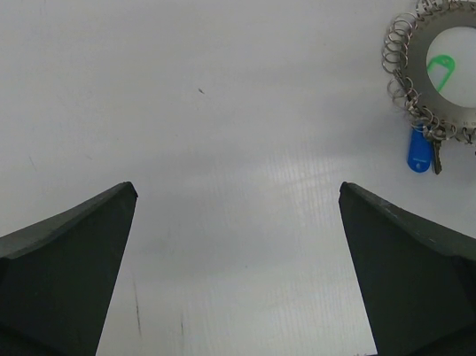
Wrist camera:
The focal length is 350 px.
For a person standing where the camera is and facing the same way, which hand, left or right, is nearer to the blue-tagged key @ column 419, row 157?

right

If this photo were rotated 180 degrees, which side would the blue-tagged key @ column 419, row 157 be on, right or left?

left

